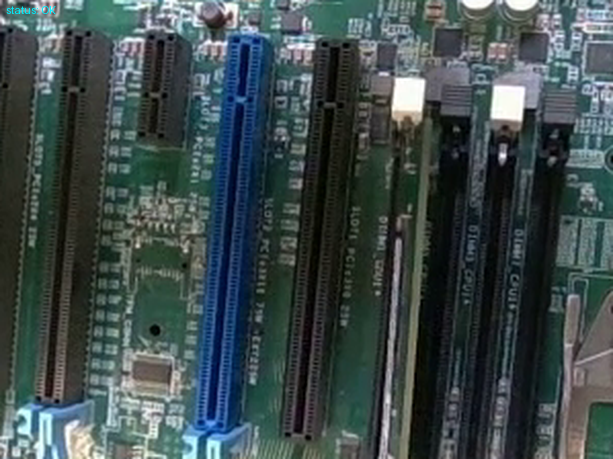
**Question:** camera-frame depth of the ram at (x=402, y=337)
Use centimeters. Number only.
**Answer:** 18.1

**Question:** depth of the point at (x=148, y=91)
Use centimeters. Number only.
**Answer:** 18.9

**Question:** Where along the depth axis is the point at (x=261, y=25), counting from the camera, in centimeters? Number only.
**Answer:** 19.4

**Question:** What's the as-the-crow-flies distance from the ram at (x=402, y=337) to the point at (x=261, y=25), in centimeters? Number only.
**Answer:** 8.0

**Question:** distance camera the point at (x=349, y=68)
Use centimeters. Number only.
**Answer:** 18.2

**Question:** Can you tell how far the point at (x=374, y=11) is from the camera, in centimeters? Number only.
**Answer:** 18.9

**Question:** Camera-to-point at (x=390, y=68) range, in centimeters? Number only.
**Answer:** 18.7

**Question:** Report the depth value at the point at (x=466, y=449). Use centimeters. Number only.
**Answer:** 17.6

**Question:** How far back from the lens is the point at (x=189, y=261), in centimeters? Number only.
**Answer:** 19.6

